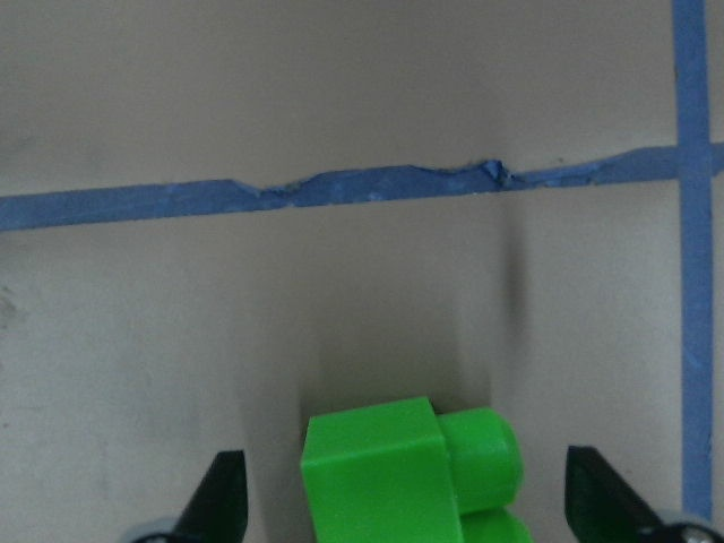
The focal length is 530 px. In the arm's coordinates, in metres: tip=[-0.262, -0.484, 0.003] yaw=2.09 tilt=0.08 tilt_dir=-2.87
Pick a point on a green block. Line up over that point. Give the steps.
Green block: at (373, 475)
Going straight down, the gripper lands at: (403, 460)
Gap right in the picture ≈ -0.009 m
Gap up in the picture ≈ 0.006 m (as if seen from straight overhead; perspective puts the point's pixel below the landing spot)
Picture right, in the arm's axes = (cos(yaw), sin(yaw)) = (cos(2.09), sin(2.09)) = (-0.496, 0.868)
Picture up, in the arm's axes = (-sin(yaw), cos(yaw)) = (-0.868, -0.496)
Move = gap right × picture right + gap up × picture up = -0.009 × (-0.496, 0.868) + 0.006 × (-0.868, -0.496) = (-0.001, -0.011) m
Goal = tip + move = (-0.262, -0.484) + (-0.001, -0.011) = (-0.263, -0.495) m
Distance to move = √((-0.001)² + (-0.011)²) = 0.011 m
Lined up before moving (within 0.02 m)? 0.011 < 0.02, so yes
